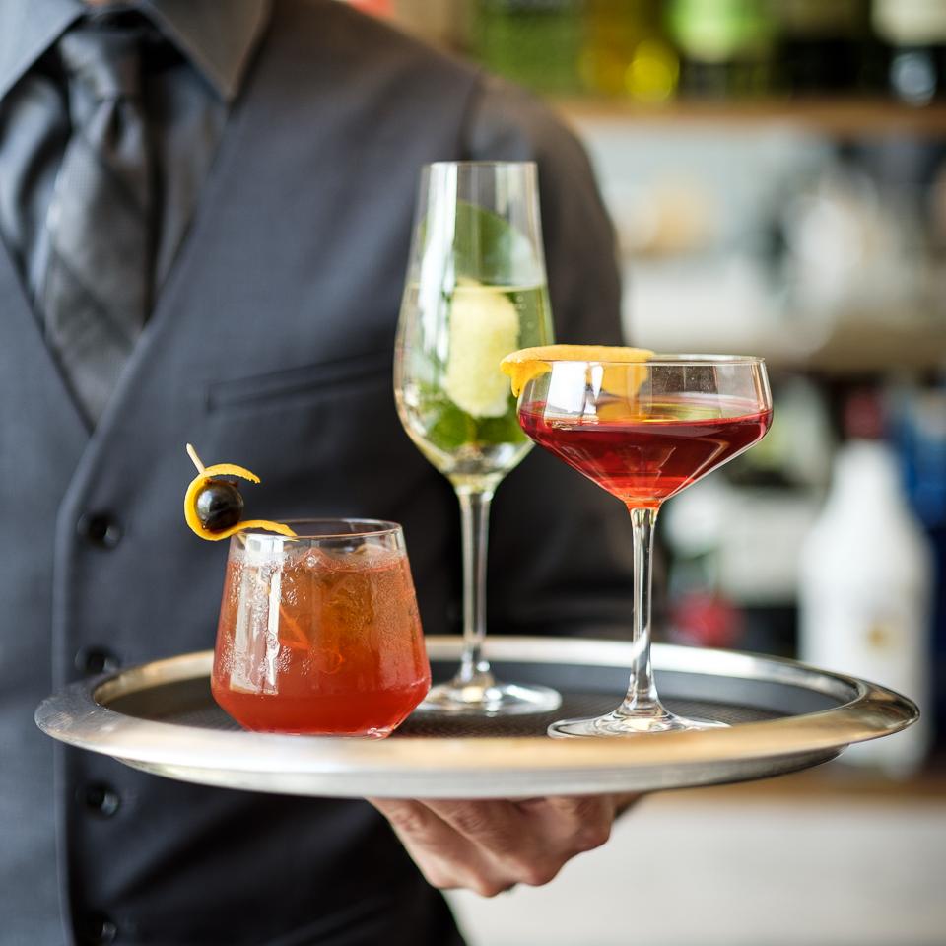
In real life, the silver serving tray at pixel (491, 749) is about 32.7cm long.
Comparing the blurred bottle at pixel (870, 584) with the champagne flute at pixel (465, 374) by longest dimension, the larger is the blurred bottle.
The z-distance from the camera to the champagne flute at pixel (465, 374) is 103.2cm.
From one end to the other, the tray rim at pixel (491, 754) is roughly 32.6cm.
The span of the blurred bottle at pixel (870, 584) from edge to edge is 11.1cm.
